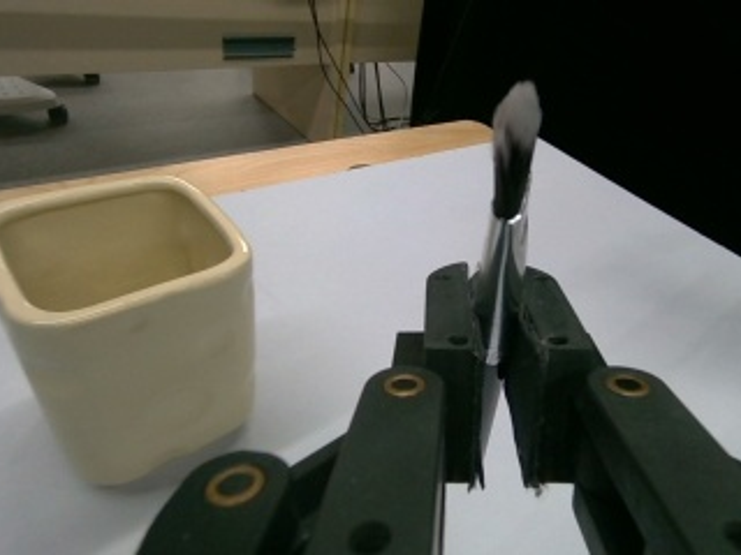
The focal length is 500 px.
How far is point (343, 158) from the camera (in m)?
0.545
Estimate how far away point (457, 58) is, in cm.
142.8
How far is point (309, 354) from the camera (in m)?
0.304
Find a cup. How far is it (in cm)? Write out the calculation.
Location: (116, 260)
Endpoints: (84, 187), (196, 449)
Span in the image = √((196 − 84)² + (449 − 187)²) = 285 px
Actual span ≈ 12.6 cm
Distance = focal length × actual span ÷ span in the image = 500 × 12.6 ÷ 285 = 22.1 cm
